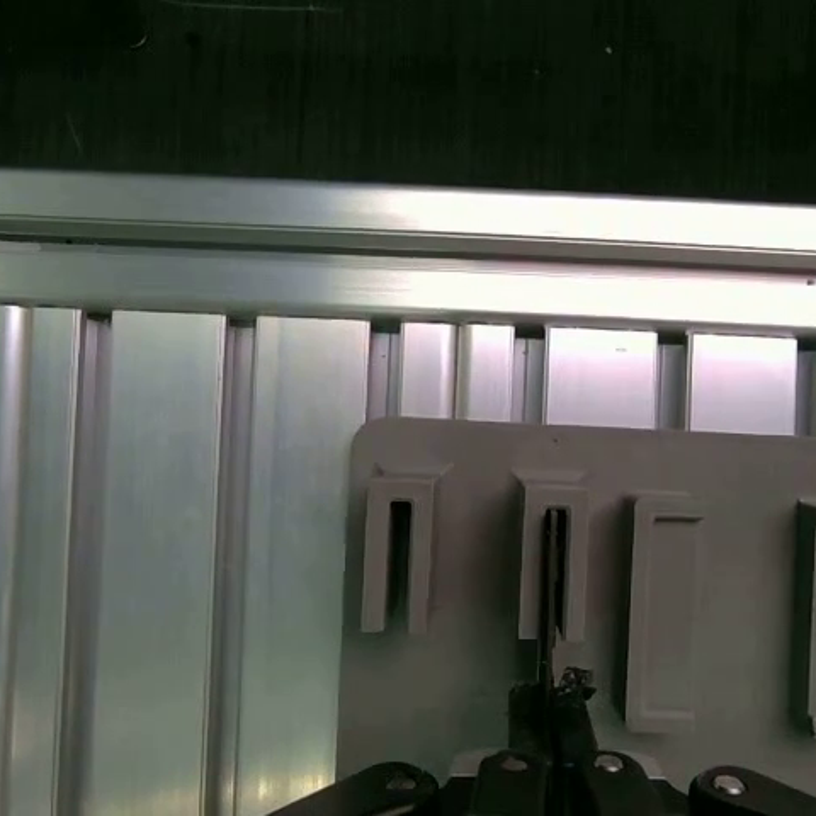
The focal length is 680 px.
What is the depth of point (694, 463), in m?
0.179
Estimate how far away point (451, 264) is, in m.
0.185
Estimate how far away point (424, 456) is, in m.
0.177
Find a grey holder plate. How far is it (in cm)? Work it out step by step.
Pixel: (760, 582)
Opposite edges: (687, 780), (704, 434)
Apparent size = √((704 - 687)² + (780 - 434)²) = 346 px
True size ≈ 9.3 cm
Depth = focal length × true size / apparent size = 680 × 9.3 / 346 = 18.3 cm
